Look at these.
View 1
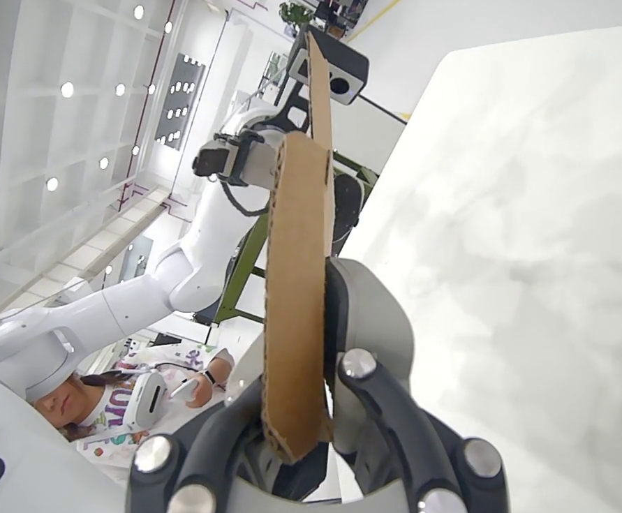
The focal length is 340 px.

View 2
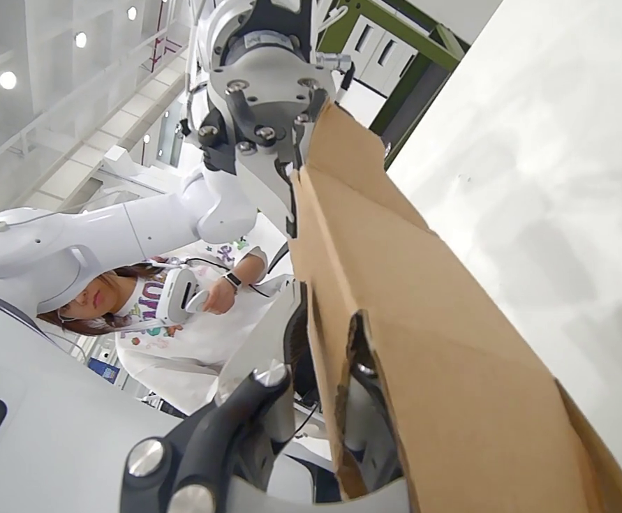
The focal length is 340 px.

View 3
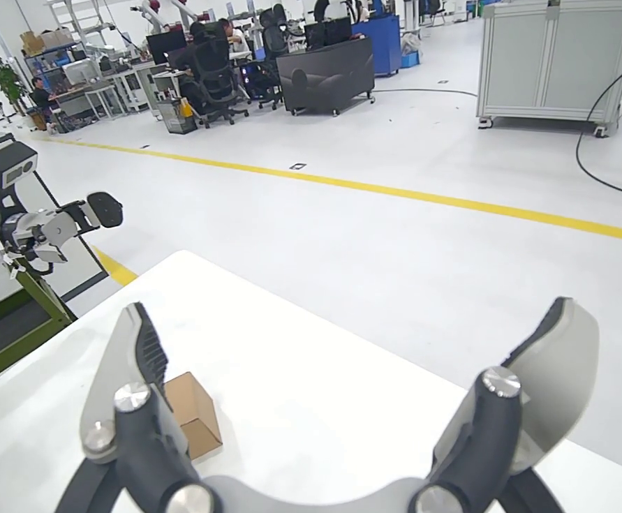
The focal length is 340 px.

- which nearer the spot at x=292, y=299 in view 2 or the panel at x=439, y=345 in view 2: The panel at x=439, y=345 in view 2.
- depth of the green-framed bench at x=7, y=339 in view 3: 94.8 centimetres.
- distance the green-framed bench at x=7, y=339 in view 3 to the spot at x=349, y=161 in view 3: 229.0 centimetres.
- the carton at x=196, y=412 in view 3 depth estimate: 41.5 centimetres.
